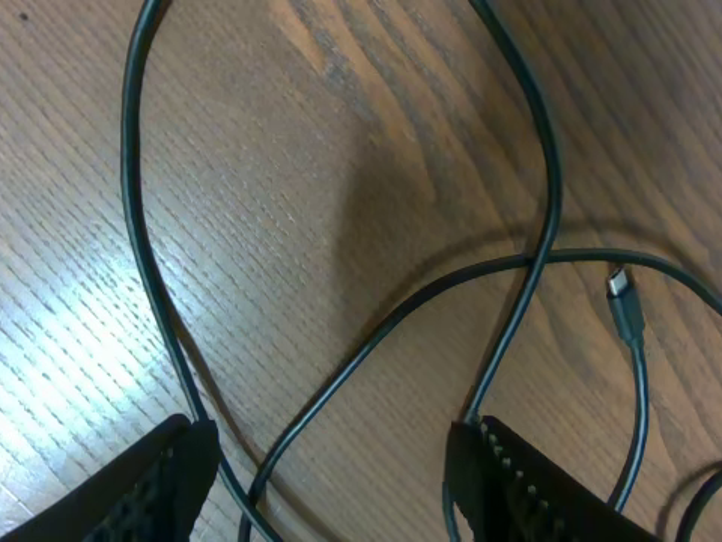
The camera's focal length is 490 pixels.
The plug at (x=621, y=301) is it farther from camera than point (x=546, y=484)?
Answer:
Yes.
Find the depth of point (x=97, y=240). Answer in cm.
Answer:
16.7 cm.
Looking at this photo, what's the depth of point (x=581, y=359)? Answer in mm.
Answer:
199 mm.
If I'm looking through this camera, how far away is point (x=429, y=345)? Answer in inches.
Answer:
7.5 in.
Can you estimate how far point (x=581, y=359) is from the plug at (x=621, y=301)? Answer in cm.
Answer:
2.7 cm.
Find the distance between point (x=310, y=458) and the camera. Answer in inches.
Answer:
7.5 in.
